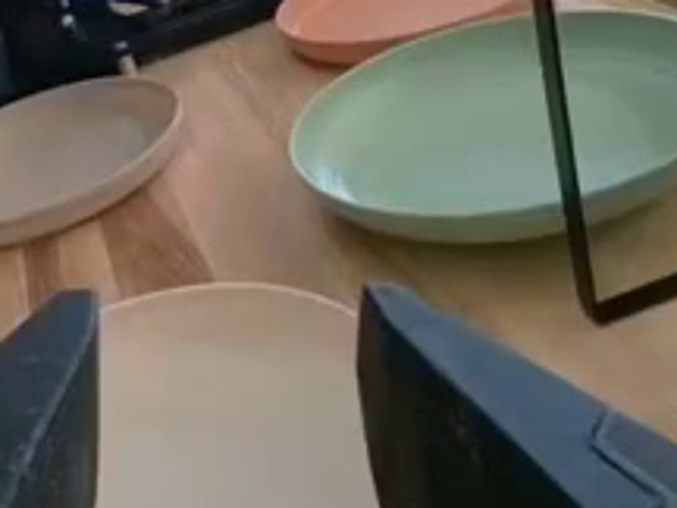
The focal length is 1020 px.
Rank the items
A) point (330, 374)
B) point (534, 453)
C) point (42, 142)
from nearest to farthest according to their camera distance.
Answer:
point (534, 453)
point (330, 374)
point (42, 142)

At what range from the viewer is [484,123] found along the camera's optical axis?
1.779ft

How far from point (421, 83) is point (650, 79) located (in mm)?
113

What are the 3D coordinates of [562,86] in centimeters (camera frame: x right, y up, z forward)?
(7.0, 5.5, 34.5)

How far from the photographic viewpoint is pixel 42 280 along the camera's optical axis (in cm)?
50.4

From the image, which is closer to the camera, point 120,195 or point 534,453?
point 534,453

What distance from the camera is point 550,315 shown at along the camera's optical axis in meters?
0.403

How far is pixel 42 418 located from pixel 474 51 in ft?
1.709

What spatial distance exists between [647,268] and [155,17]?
47.9cm

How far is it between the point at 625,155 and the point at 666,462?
0.427m

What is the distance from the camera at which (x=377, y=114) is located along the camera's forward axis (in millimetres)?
551

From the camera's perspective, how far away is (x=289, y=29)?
67.8 centimetres

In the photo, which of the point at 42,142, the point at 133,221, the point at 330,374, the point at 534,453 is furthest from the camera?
the point at 42,142

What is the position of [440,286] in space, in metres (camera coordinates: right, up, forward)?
(0.038, -0.012, 0.432)

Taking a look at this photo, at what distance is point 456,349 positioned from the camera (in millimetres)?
91

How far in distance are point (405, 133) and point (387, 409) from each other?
456 mm

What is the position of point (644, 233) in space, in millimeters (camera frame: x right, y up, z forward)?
(116, 10, 432)

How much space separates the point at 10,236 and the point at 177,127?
118 millimetres

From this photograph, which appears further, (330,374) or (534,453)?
(330,374)

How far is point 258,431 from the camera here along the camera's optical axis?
0.376m

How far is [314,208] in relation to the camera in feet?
1.657

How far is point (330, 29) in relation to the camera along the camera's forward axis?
0.706 m

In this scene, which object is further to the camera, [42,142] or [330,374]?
[42,142]
